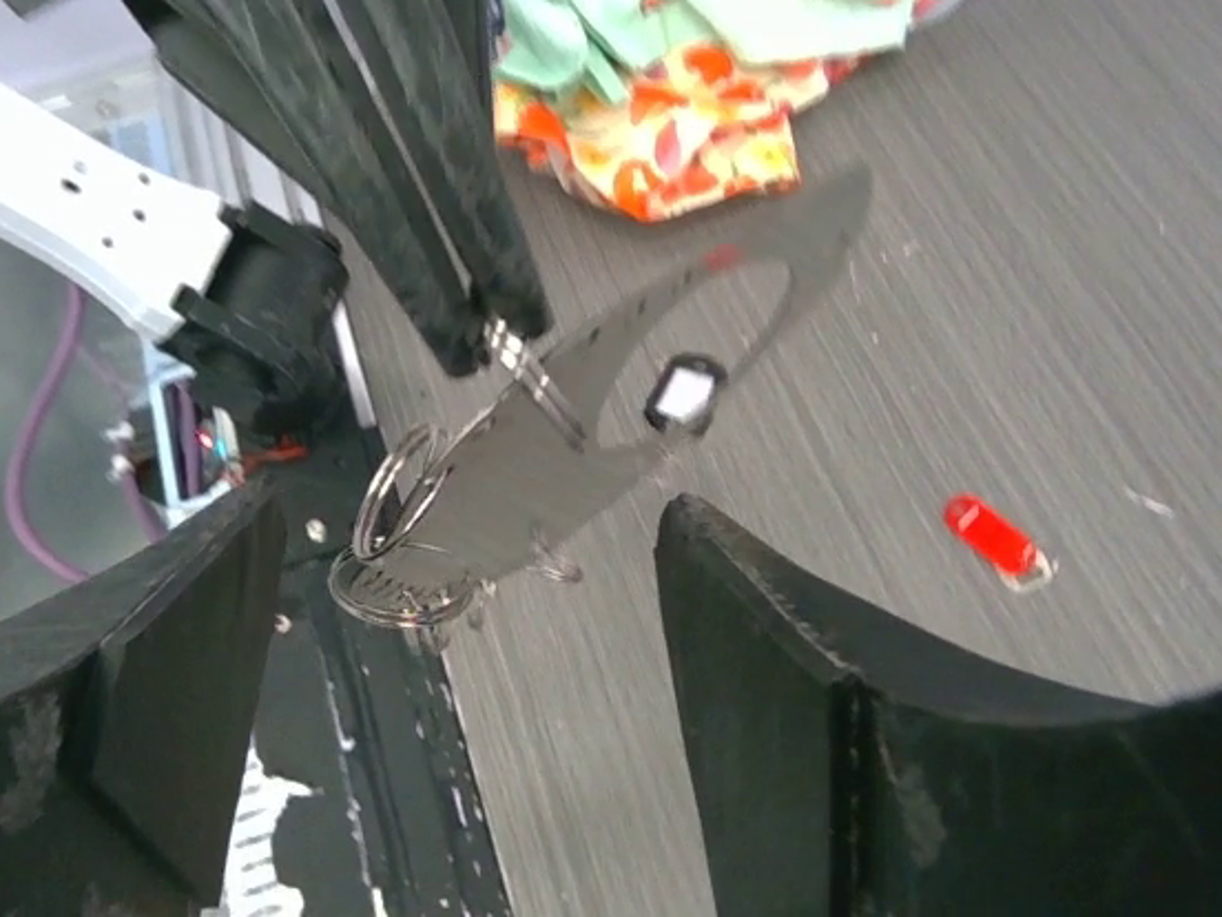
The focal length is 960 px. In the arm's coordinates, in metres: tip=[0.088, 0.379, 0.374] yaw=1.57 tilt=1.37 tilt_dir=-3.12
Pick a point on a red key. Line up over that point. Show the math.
Red key: at (1021, 563)
Spot straight below the gripper: (543, 786)
Error right in the picture ≈ 0.246 m
Error up in the picture ≈ 0.102 m
Picture right, in the arm's axes = (cos(yaw), sin(yaw)) = (cos(1.57), sin(1.57)) = (0.001, 1.000)
Picture up, in the arm's axes = (-sin(yaw), cos(yaw)) = (-1.000, 0.001)
Move = error right * picture right + error up * picture up = 0.246 * (0.001, 1.000) + 0.102 * (-1.000, 0.001) = (-0.102, 0.246) m
Goal = tip + move = (0.088, 0.379) + (-0.102, 0.246) = (-0.014, 0.625) m
Distance to move = sqrt((-0.102)^2 + 0.246^2) = 0.266 m
Lined up to begin with (within 0.02 m)? 0.266 >= 0.02, so no
